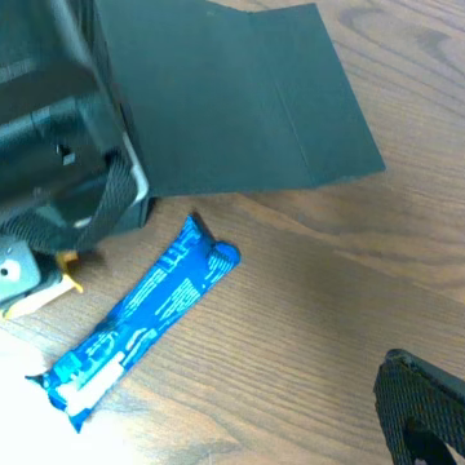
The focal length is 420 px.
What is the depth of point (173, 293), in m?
0.32
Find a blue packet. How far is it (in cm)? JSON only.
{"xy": [198, 260], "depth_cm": 32.2}
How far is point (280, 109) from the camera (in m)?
0.41
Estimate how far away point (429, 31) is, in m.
0.46
